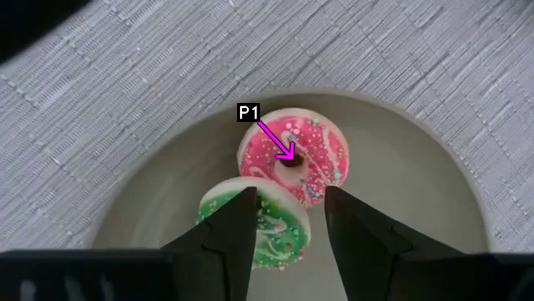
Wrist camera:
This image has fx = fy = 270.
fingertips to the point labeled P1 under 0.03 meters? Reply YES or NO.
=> YES
